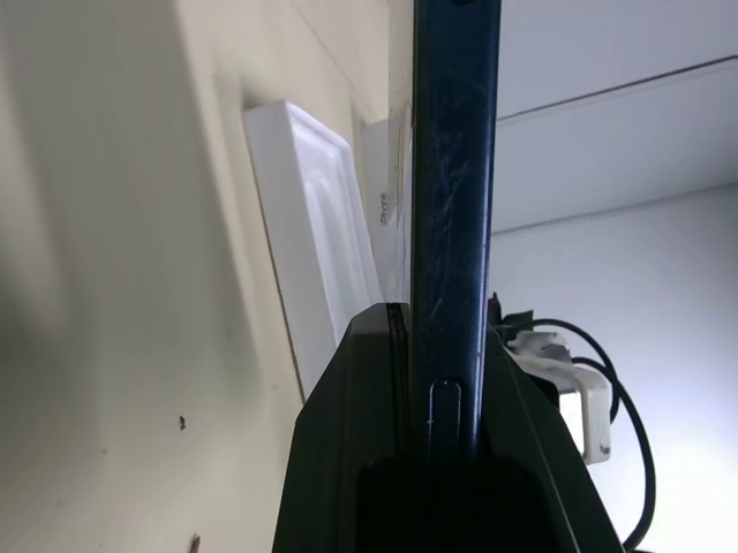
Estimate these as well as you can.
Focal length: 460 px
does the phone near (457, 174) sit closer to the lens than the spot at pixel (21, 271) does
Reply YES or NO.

YES

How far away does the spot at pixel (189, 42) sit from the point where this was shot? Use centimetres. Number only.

17.5

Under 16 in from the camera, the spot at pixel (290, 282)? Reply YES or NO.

YES

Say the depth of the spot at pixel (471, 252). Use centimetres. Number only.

5.9

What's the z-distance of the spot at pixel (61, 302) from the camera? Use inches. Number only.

4.1

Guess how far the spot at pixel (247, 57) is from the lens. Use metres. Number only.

0.220

